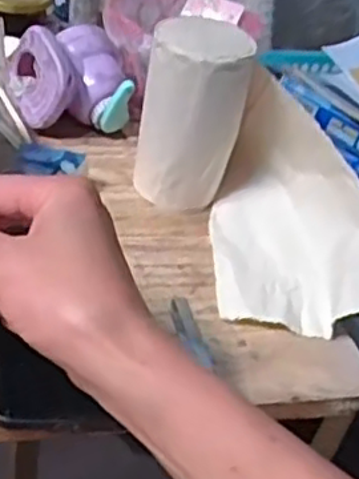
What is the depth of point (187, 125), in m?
0.505
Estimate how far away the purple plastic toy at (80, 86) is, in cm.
61.0
